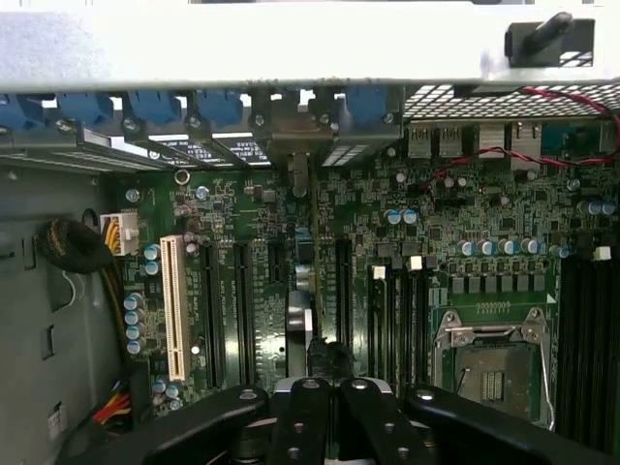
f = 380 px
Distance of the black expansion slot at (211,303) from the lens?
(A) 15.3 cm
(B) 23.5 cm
(B)
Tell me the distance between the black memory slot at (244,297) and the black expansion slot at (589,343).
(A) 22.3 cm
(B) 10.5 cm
(A)
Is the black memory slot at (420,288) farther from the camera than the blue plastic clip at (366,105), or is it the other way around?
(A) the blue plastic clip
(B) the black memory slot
(B)
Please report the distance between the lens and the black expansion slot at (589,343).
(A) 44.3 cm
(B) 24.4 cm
(B)
